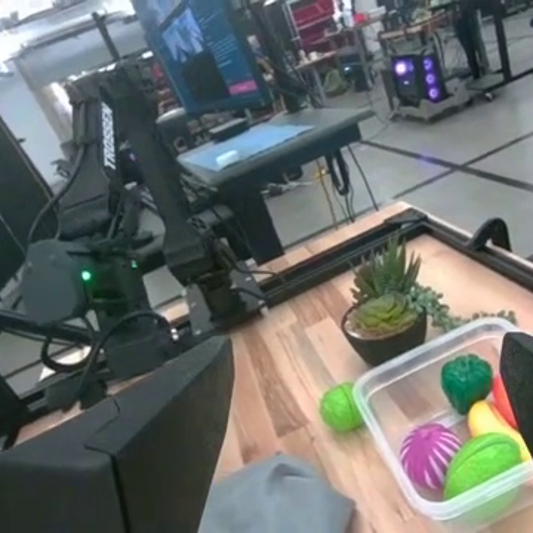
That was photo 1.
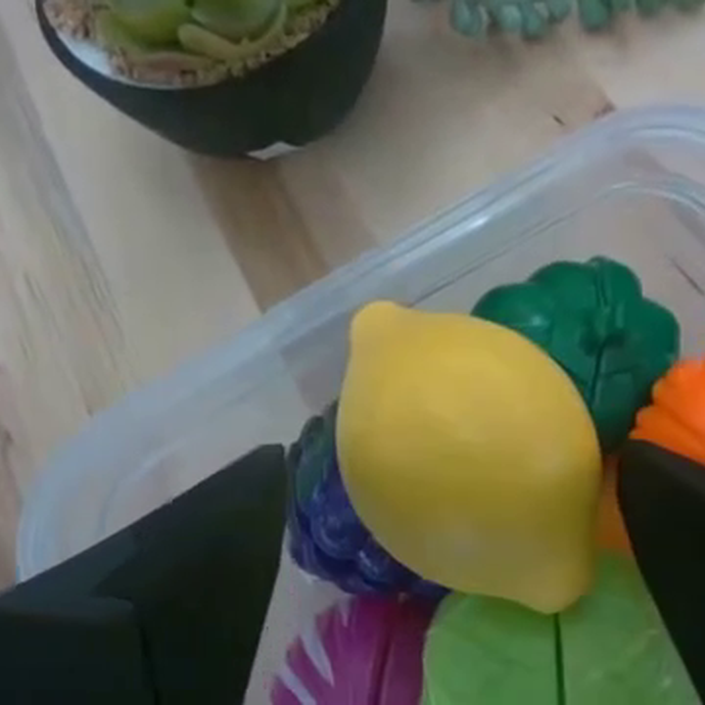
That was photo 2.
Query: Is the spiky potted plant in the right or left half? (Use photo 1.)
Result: Right.
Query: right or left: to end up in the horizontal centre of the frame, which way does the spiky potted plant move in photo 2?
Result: Right.
